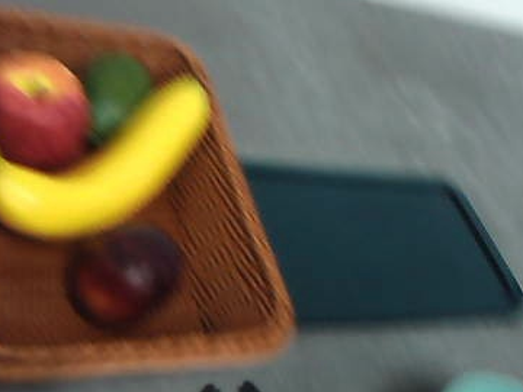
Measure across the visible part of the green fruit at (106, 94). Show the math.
True span ≈ 4.0 cm
Edge pixels: (85, 76), (130, 115)
Apparent span = √((130 − 85)² + (115 − 76)²) = 60 px
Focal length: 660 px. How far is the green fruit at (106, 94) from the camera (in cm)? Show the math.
Depth = focal length × true span / apparent span = 660 × 4.0 / 60 = 44.0 cm
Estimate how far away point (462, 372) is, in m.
0.50
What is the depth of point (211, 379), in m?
0.41
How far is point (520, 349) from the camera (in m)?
0.54
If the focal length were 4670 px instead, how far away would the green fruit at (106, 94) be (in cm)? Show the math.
Depth = focal length × true span / apparent span = 4670 × 4.0 / 60 = 311.3 cm
